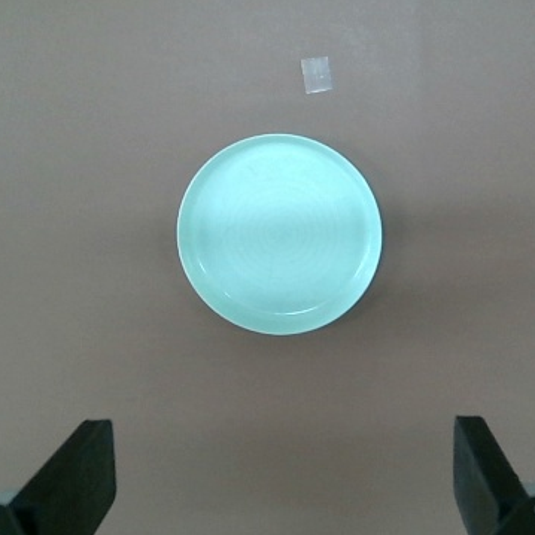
<question>Would moving the gripper 7.8 inches in its pointing direction leave it still before the green plate @ x=277, y=224? Answer yes or no.</question>
<answer>yes</answer>
<question>Work out whether, in its camera frame, the gripper shifts up or down to point straight at the green plate @ x=277, y=224.</question>
<answer>up</answer>
<question>How much lateral travel brings the tool tip in line with the green plate @ x=277, y=224? (in inches)</question>
<answer>left 1.2</answer>
